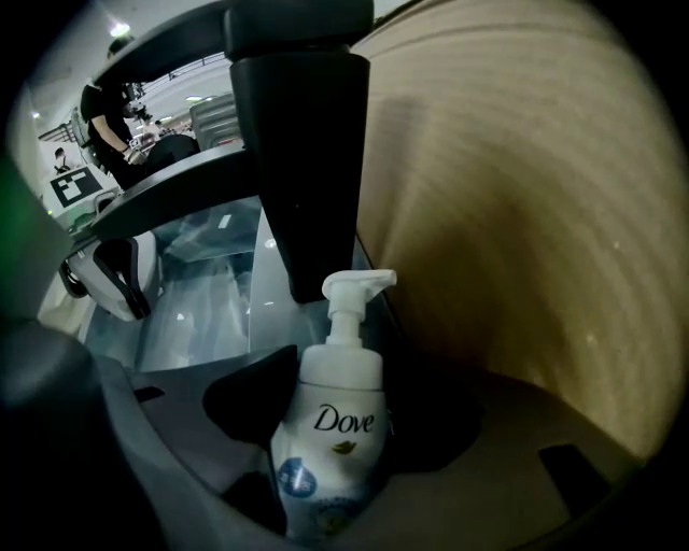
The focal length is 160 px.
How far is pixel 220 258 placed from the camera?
0.321m

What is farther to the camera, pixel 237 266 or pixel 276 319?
pixel 237 266

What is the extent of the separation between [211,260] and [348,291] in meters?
0.381

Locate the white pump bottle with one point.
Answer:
[331, 432]

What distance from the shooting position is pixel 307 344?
116 mm

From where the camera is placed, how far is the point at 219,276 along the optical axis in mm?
295

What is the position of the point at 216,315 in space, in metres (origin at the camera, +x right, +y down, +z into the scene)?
(-0.228, 0.078, 0.247)

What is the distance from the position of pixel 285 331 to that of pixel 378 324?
7.4 centimetres

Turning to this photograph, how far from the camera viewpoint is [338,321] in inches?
3.25

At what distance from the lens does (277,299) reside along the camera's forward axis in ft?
0.457

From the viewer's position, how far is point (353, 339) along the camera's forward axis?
0.080 m

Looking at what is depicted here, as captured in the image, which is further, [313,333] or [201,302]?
[201,302]

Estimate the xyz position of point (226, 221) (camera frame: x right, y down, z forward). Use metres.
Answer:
(-0.246, -0.110, 0.294)

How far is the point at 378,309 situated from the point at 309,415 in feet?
0.296

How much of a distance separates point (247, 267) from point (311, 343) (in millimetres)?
277

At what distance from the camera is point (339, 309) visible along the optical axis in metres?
0.084

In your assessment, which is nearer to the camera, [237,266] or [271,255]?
[271,255]

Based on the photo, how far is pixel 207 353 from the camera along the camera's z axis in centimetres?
20.9
